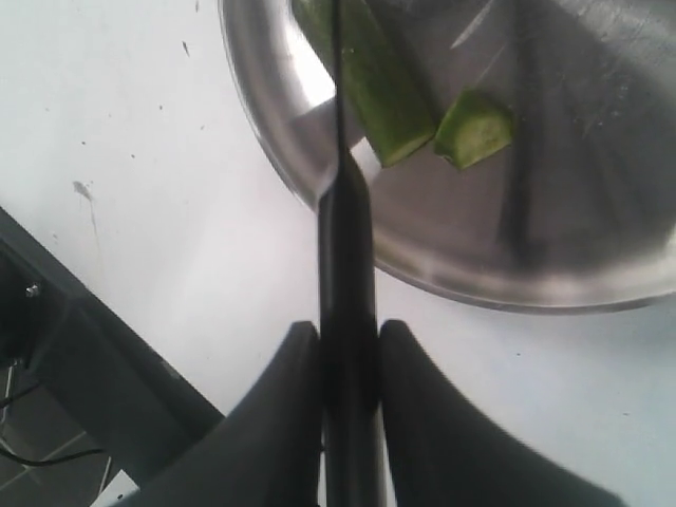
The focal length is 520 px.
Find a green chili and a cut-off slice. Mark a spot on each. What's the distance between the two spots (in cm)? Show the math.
Green chili: at (386, 95), depth: about 20.5 cm
Cut-off slice: at (475, 127), depth: about 19.5 cm
Difference across the image: about 3.6 cm
Depth difference = 20.5 - 19.5 = 1.0 cm
Distance = sqrt(difference across the image^2 + depth difference^2) = sqrt(3.6^2 + 1.0^2) = 3.7 cm
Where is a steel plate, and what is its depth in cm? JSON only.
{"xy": [570, 211], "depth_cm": 20.7}
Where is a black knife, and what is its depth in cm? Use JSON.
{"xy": [346, 243], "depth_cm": 11.3}
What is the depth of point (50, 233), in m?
0.374
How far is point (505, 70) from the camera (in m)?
0.205
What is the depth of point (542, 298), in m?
0.221
